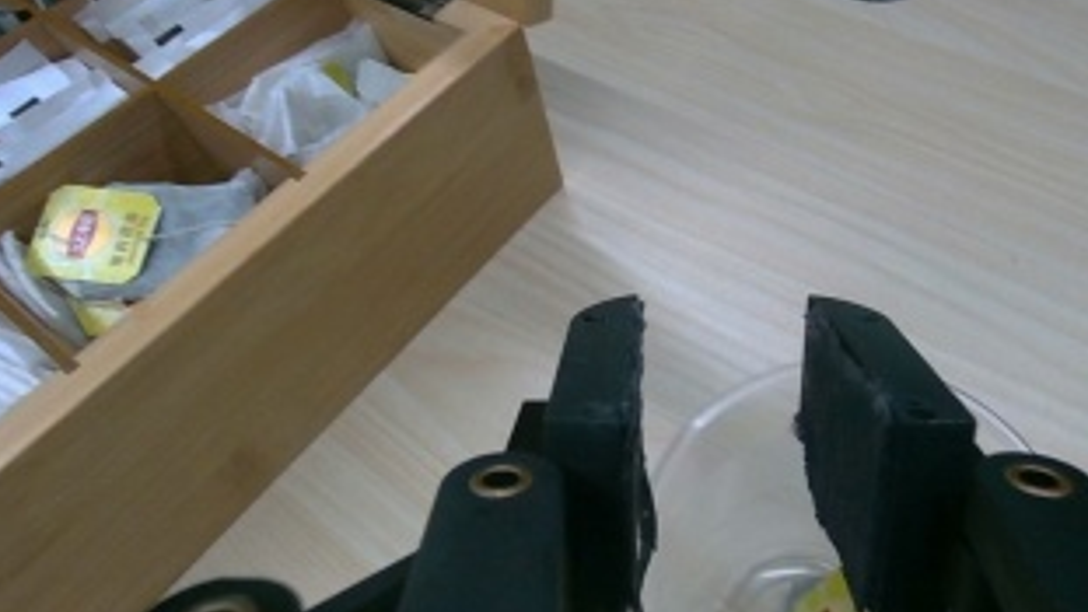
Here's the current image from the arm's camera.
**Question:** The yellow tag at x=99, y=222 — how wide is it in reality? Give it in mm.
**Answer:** 31 mm

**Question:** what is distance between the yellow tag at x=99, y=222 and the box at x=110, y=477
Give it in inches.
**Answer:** 3.0 in

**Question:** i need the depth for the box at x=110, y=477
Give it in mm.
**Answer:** 186 mm

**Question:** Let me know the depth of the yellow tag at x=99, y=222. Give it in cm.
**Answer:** 21.5 cm

